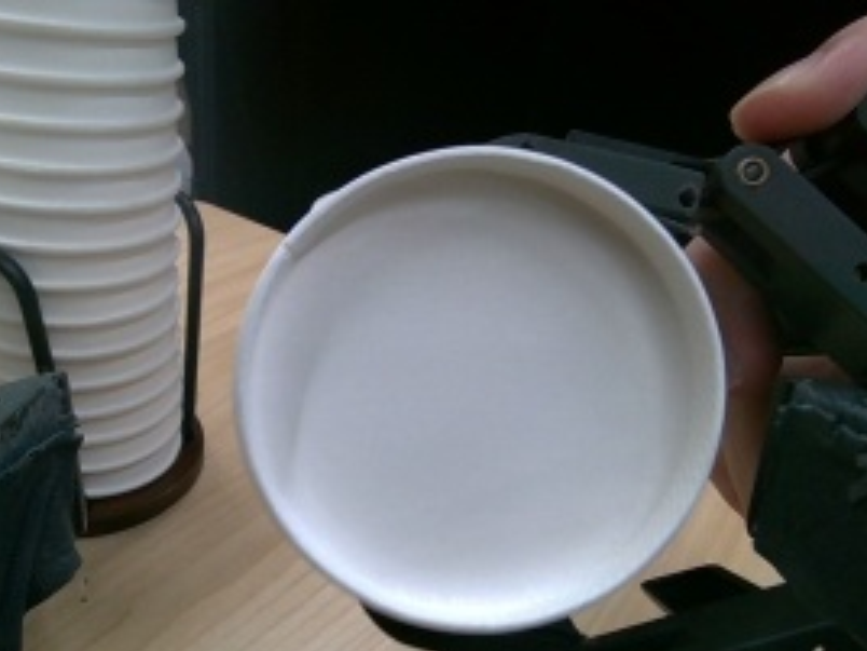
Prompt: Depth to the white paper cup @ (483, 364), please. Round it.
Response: Roughly 10 cm.

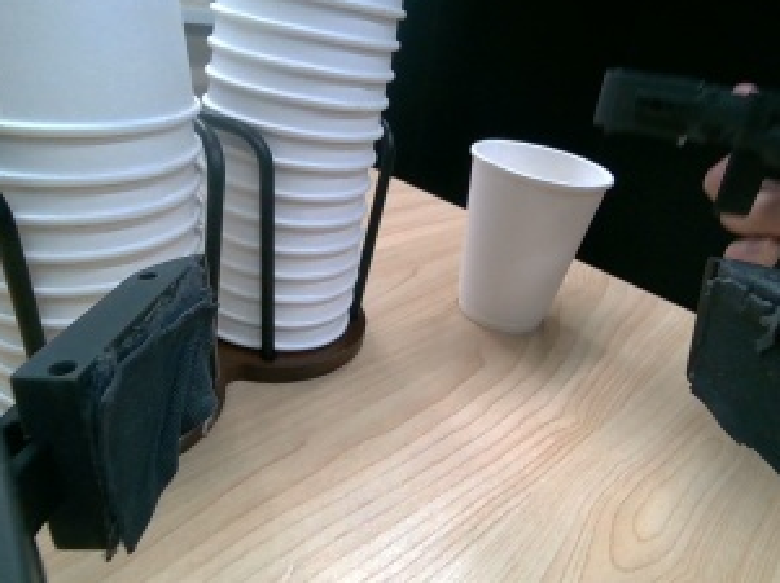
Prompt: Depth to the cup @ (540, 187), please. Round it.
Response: Roughly 31 cm.

